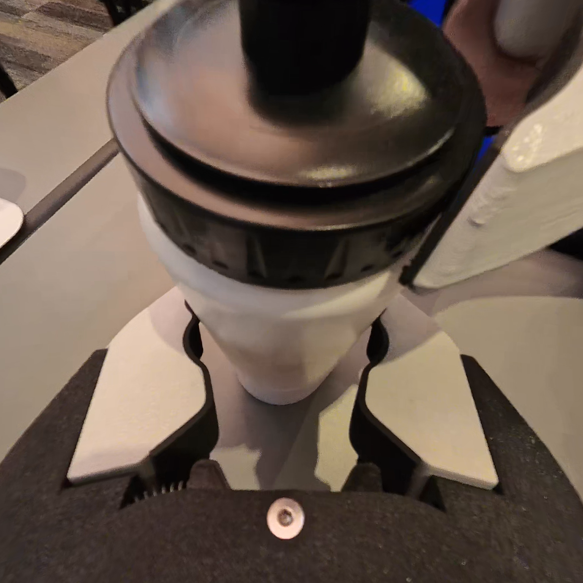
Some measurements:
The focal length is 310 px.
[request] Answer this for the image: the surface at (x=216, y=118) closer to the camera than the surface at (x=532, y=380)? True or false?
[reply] true
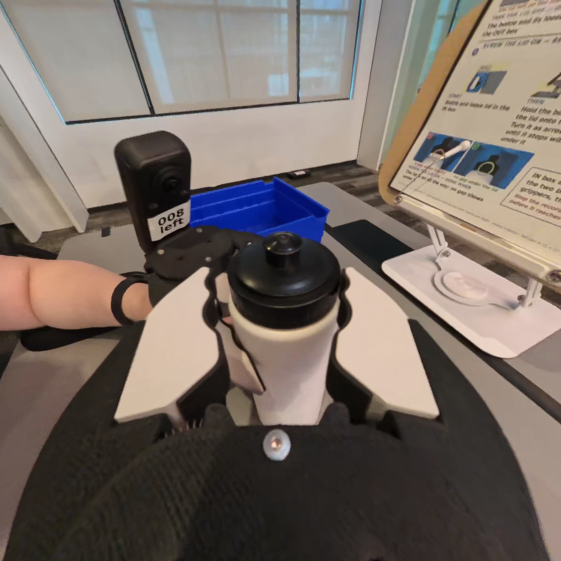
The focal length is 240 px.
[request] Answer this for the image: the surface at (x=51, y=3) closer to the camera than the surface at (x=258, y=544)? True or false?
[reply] false
